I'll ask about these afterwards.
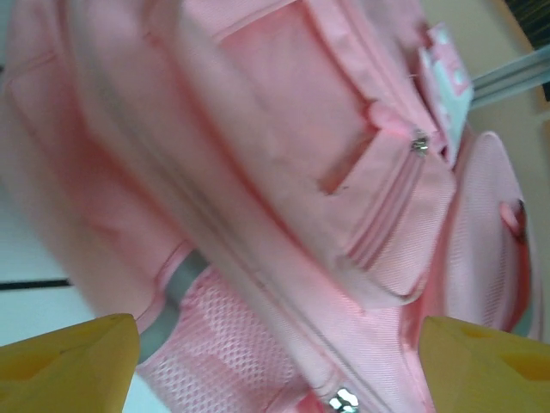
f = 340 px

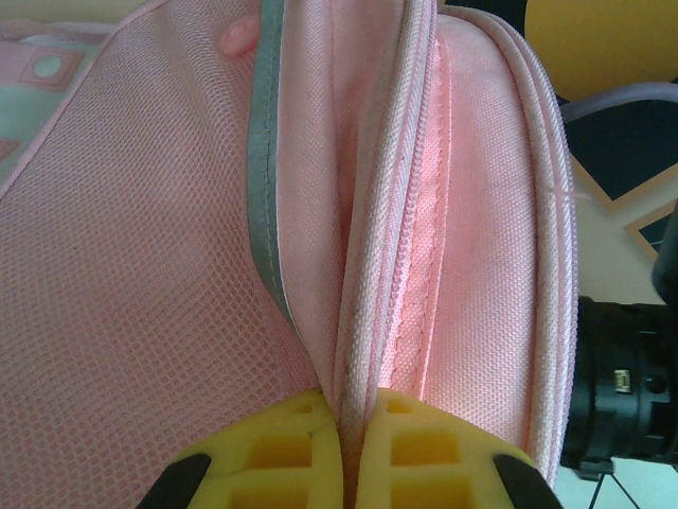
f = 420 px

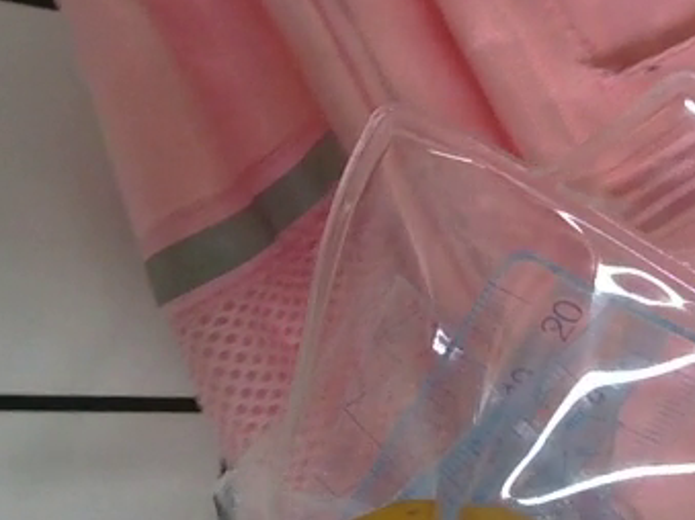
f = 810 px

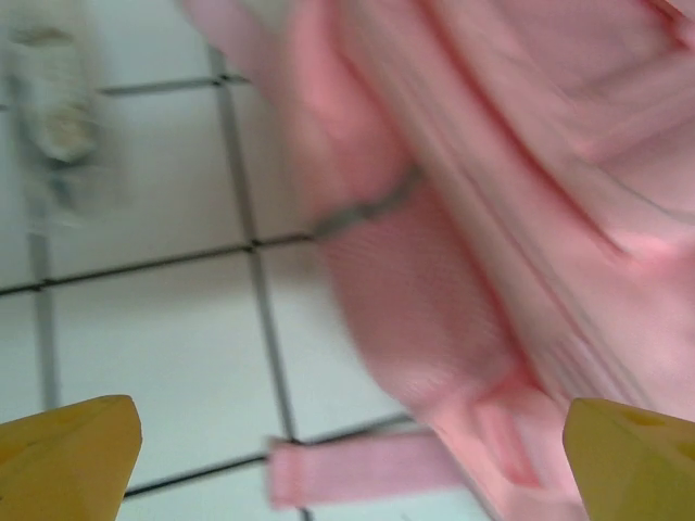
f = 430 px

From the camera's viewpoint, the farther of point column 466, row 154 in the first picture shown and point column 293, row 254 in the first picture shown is point column 466, row 154 in the first picture shown.
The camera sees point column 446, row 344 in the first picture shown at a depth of 8.1 cm.
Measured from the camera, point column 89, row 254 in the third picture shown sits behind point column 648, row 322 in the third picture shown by 8.6 cm.
